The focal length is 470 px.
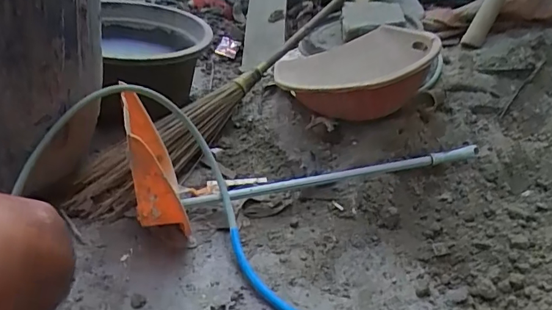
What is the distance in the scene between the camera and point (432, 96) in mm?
1355

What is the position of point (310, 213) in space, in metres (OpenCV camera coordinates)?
(0.080, 0.136, 1.091)

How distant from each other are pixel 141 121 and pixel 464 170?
84.4 cm

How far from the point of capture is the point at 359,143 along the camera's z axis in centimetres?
124.2

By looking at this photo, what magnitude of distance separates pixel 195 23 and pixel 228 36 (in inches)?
11.21

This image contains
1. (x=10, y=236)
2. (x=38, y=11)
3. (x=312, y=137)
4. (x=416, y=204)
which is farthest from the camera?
(x=312, y=137)

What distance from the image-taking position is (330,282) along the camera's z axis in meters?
0.931

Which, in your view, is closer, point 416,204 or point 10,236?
point 10,236

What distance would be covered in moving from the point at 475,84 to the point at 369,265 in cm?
78.1

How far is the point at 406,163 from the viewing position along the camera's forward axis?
3.953 ft

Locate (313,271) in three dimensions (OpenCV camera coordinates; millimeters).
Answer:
(76, 236, 945)

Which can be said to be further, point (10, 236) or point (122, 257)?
point (122, 257)

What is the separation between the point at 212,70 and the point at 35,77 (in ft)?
3.626

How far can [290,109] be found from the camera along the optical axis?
1274 mm

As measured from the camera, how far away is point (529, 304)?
2.953ft

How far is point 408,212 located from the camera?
1.127m

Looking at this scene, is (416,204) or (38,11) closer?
(38,11)

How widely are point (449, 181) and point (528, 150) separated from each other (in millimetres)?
310

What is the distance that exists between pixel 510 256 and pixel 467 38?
916 mm

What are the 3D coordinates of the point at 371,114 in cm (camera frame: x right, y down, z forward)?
(25.1, -10.7, 123.1)

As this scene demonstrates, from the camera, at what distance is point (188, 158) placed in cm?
121.1

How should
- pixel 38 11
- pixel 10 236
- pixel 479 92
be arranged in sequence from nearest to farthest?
pixel 10 236 < pixel 38 11 < pixel 479 92

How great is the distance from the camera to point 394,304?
0.923 meters
